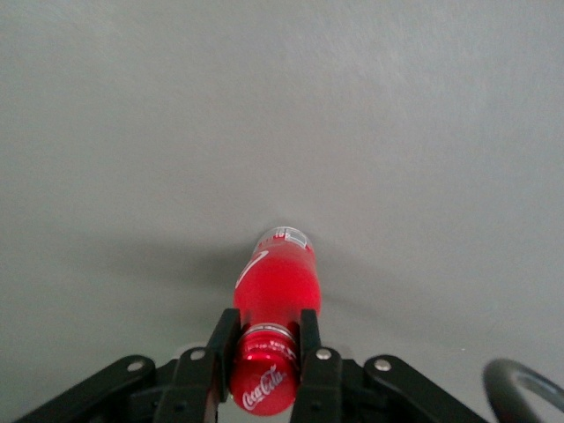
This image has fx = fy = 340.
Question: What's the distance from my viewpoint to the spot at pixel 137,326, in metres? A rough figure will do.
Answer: 0.33 metres

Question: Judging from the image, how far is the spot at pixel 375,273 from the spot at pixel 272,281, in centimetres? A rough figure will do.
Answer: 17 centimetres

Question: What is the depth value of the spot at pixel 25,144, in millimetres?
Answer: 301 millimetres

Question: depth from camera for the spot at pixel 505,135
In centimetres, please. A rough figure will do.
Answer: 29 centimetres

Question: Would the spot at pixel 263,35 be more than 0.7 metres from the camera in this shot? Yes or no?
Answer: no

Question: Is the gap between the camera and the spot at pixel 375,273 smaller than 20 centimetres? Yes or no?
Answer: no

